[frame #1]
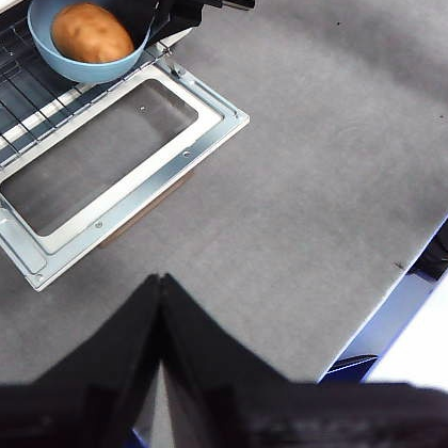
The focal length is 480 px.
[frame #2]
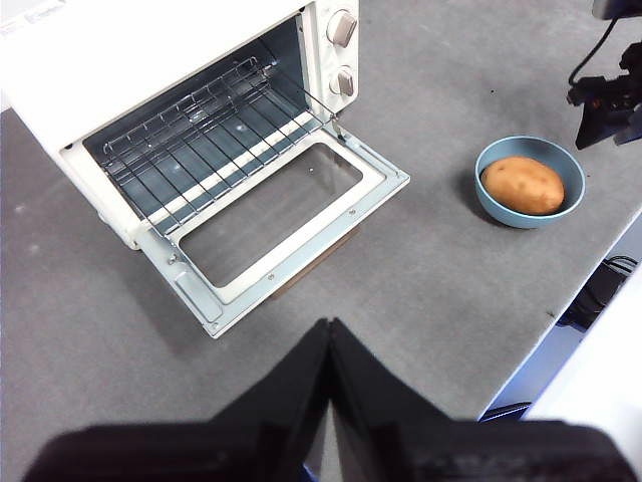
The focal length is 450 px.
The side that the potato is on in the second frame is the right.
